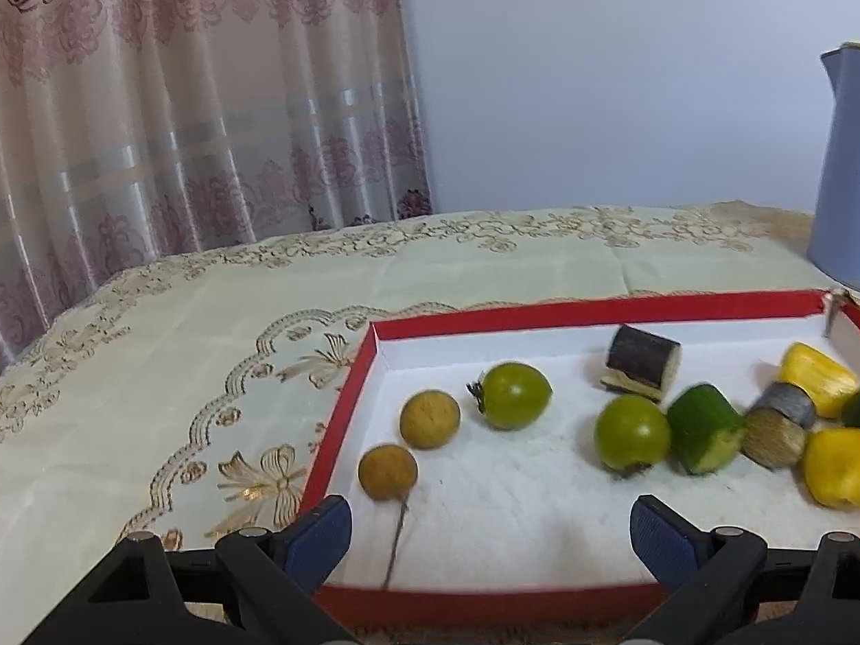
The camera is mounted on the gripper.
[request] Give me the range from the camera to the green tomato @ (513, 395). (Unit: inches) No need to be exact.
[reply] It's 10 in away.
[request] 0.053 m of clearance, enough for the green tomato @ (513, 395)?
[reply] Yep
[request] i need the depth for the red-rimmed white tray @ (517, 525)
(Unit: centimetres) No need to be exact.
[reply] About 21 cm.
